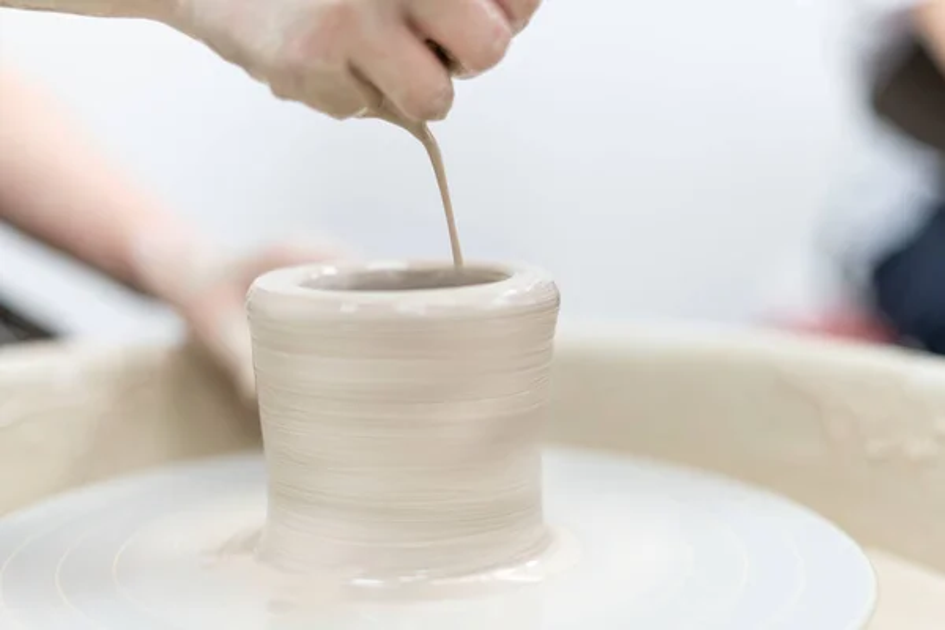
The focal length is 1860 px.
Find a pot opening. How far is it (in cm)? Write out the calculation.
Location: (405, 279)
Endpoints: (303, 284), (509, 276)
Apparent size = √((509 − 303)² + (284 − 276)²) = 206 px
Real size ≈ 8.7 cm
Depth = focal length × real size ÷ apparent size = 1860 × 8.7 ÷ 206 = 78.6 cm
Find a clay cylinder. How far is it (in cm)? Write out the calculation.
Location: (403, 418)
Endpoints: (394, 578), (410, 263)
Apparent size = √((410 − 394)² + (578 − 263)²) = 315 px
Real size ≈ 12.3 cm
Depth = focal length × real size ÷ apparent size = 1860 × 12.3 ÷ 315 = 72.6 cm
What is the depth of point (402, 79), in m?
0.681
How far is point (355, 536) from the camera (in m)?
0.726
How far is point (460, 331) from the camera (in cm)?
71.1
